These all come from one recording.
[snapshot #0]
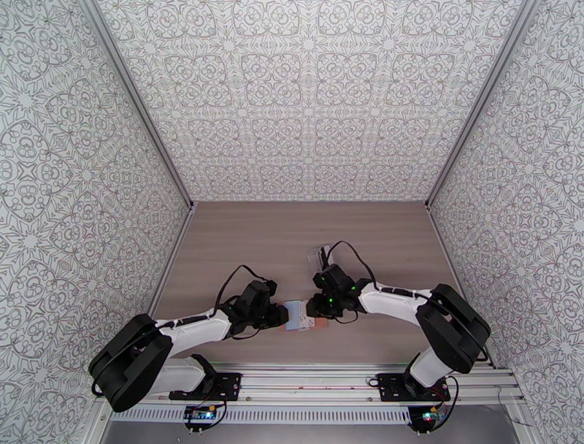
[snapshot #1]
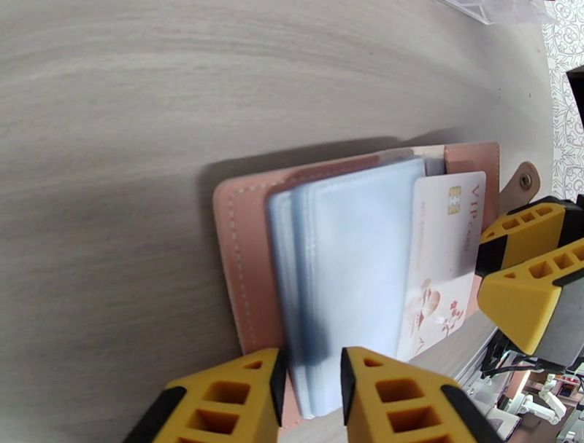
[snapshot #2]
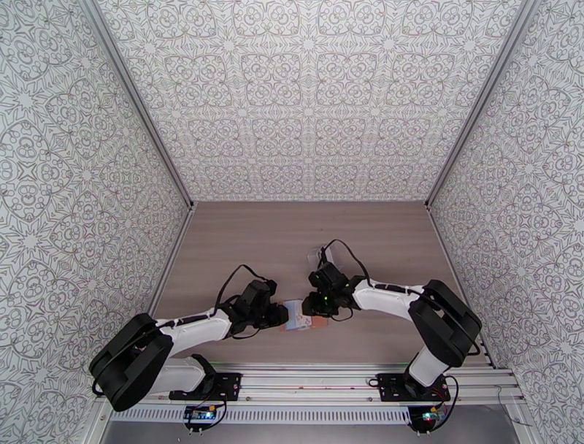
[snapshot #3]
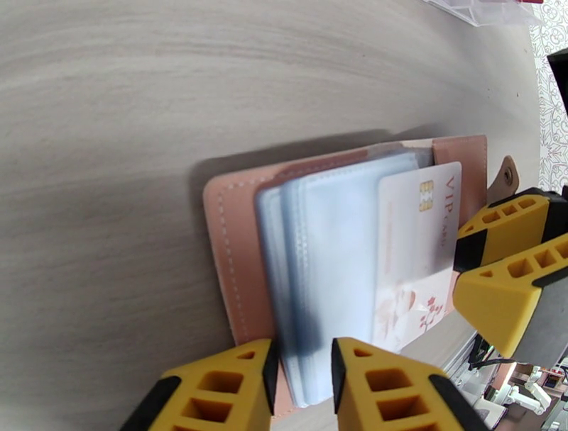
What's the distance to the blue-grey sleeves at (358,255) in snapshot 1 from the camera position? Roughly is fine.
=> 9 centimeters
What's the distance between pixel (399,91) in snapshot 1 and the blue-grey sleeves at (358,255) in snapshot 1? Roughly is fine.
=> 7 centimeters
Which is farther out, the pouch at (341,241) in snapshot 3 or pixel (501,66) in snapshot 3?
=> pixel (501,66) in snapshot 3
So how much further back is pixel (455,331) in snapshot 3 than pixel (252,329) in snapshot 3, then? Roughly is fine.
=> 14 centimeters
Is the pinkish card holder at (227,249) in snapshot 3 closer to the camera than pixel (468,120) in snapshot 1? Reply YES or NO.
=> YES
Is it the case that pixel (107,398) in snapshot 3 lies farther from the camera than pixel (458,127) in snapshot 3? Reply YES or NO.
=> NO
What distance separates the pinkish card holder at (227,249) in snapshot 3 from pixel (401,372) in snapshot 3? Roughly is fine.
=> 6 centimeters
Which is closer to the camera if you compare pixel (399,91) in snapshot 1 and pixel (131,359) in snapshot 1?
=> pixel (131,359) in snapshot 1
